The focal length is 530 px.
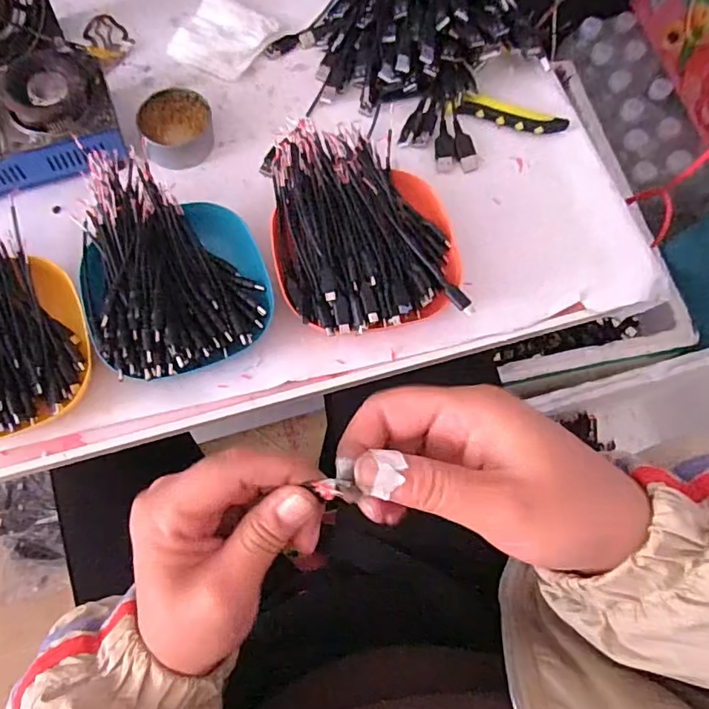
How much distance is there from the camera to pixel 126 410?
0.380 meters

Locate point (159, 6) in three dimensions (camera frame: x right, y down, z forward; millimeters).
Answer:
(-198, -341, 529)

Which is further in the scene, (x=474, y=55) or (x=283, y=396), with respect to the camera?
(x=474, y=55)

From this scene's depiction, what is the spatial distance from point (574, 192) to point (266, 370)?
30.7cm

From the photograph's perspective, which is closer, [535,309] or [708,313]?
[535,309]

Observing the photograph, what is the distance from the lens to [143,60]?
0.507 meters

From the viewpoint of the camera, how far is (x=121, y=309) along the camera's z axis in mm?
361

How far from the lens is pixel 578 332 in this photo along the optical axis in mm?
860

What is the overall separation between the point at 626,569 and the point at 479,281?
27.9 centimetres

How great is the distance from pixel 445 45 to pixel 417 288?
23.7 centimetres

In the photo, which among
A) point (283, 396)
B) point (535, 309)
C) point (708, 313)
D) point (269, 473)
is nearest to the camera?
point (269, 473)

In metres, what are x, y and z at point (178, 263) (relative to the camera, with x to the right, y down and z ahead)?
(-0.135, -0.067, 0.390)

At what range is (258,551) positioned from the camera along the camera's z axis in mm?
211

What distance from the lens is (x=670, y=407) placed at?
912mm

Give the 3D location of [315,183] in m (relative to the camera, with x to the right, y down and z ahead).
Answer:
(-0.035, -0.128, 0.418)

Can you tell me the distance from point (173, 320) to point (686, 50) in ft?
3.040

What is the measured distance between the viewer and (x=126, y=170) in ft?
1.314

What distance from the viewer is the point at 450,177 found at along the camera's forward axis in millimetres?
492

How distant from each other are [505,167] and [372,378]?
0.227m

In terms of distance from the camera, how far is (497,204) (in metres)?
0.484

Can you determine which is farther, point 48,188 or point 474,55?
point 474,55

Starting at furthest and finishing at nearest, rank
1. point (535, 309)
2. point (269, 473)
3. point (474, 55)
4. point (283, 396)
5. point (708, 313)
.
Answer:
point (708, 313) → point (474, 55) → point (535, 309) → point (283, 396) → point (269, 473)

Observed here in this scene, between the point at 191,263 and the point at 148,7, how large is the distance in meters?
0.314
